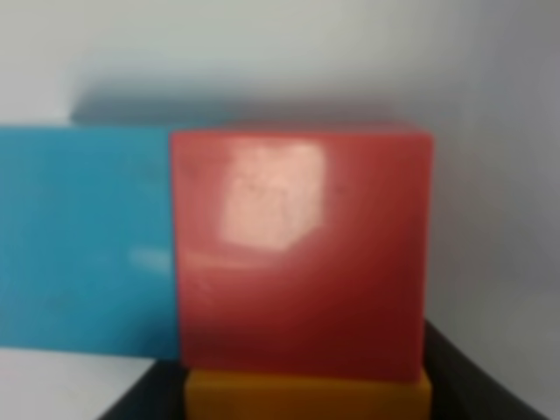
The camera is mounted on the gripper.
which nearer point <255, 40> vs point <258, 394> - Point <258, 394>
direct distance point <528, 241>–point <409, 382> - 0.058 meters
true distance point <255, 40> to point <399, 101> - 0.038 meters
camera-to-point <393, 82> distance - 0.131 meters
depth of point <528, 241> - 0.134 meters
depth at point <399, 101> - 0.132 meters
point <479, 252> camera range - 0.137 meters
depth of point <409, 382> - 0.097 meters
